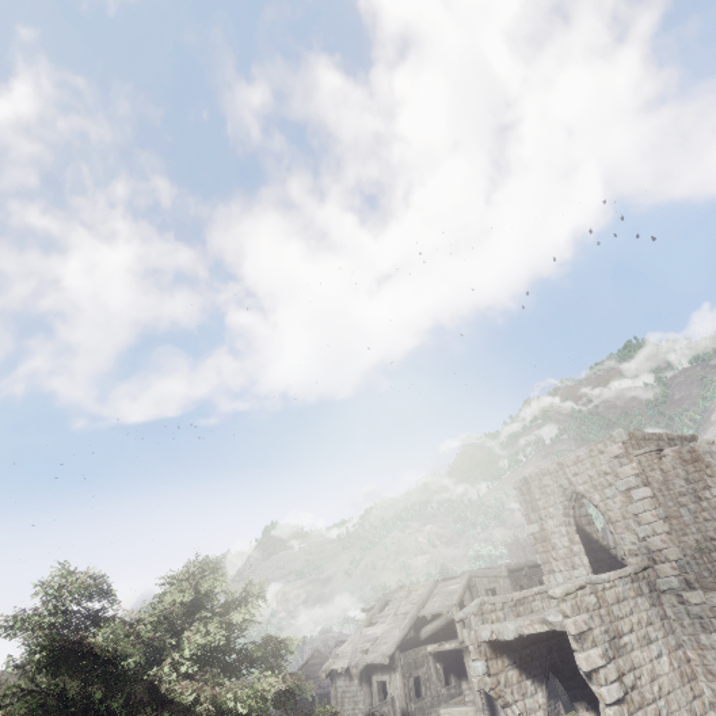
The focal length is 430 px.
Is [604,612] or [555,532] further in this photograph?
[555,532]

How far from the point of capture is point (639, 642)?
12.4 meters

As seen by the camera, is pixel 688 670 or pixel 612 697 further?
pixel 688 670

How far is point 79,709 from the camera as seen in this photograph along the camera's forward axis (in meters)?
11.6

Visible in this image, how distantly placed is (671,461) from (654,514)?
1.97 m

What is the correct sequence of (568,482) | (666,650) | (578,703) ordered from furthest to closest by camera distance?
(568,482) → (578,703) → (666,650)

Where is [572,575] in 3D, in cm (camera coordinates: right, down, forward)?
(880, 898, 1680)

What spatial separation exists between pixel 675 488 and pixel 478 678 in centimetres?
926

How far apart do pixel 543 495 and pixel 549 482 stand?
2.39ft

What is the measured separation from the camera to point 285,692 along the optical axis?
1362cm

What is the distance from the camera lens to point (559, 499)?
58.3ft

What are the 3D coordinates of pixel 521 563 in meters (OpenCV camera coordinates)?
(9.64, 12.18, 24.35)

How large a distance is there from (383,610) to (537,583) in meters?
9.98

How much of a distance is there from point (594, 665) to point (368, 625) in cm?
1814

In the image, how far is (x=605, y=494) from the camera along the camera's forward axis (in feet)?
52.6

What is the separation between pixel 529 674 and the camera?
13685 mm

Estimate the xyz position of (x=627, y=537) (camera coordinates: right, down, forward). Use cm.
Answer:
(998, 674, 1513)

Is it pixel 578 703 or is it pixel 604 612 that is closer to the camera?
pixel 604 612

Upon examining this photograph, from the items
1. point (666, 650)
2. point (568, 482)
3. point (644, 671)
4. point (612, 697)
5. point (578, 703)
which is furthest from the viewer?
point (568, 482)

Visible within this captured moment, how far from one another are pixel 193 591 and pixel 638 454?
16.4 meters

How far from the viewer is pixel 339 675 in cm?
2336

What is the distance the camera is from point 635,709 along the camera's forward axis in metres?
11.1

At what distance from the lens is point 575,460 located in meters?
17.3
